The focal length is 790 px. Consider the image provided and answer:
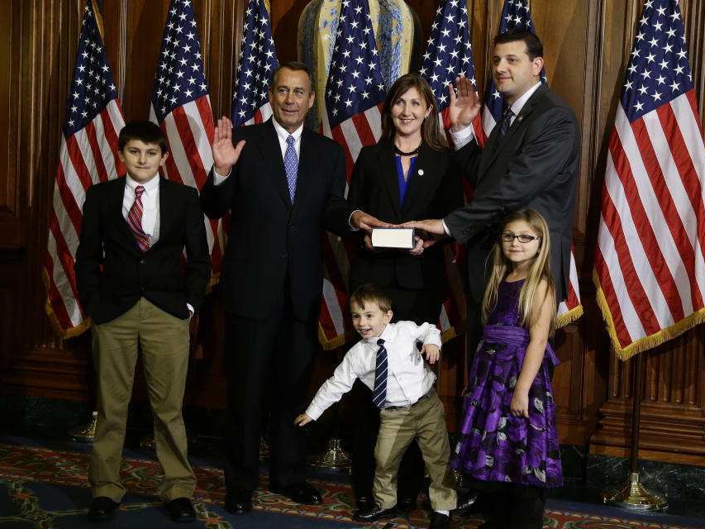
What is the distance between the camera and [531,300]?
3196mm

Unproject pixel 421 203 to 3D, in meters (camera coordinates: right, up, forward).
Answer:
(0.33, 0.29, 3.73)

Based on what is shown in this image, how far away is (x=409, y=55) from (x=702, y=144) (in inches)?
68.4

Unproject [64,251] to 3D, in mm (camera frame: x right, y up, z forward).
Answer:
(-1835, 82, 5044)

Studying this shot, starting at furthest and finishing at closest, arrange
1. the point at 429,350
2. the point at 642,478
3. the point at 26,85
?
the point at 26,85
the point at 642,478
the point at 429,350

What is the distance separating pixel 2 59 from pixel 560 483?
15.1 feet

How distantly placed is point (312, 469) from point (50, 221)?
2.48 metres

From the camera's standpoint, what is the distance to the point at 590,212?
4522mm

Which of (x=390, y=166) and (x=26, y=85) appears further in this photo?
(x=26, y=85)

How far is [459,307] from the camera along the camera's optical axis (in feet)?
14.7

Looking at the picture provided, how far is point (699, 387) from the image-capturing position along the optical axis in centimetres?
430

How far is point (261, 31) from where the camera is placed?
15.7 ft

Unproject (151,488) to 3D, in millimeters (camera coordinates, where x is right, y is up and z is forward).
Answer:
(-1014, -1133, 3985)

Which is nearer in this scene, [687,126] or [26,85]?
[687,126]

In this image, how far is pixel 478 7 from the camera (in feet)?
15.3

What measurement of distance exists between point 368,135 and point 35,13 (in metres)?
2.56

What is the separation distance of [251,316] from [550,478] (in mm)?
1500

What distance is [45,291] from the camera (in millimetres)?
5298

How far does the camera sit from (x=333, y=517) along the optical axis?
12.0 ft

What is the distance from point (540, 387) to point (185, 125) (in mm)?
2776

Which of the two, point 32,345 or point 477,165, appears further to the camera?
point 32,345

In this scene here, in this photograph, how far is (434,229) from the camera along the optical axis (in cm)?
348

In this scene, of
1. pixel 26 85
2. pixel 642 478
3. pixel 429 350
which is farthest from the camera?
pixel 26 85
